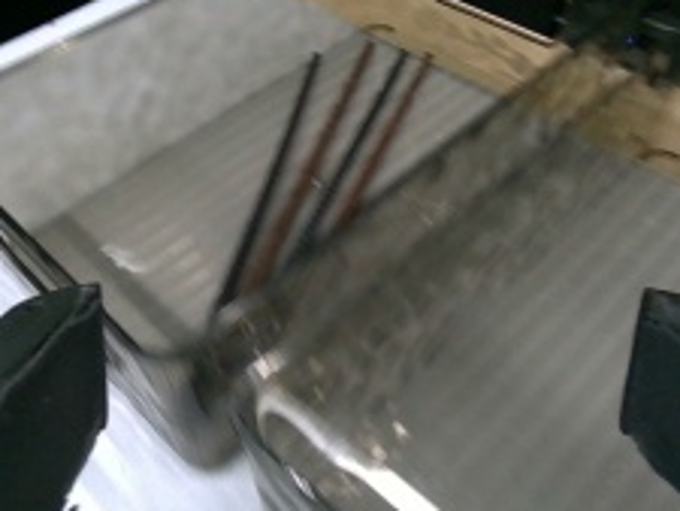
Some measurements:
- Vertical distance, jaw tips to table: 124 mm.
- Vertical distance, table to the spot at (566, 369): 0 mm.
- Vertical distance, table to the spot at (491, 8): 26 mm.
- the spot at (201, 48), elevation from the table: 41 mm.
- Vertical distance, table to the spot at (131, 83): 43 mm.
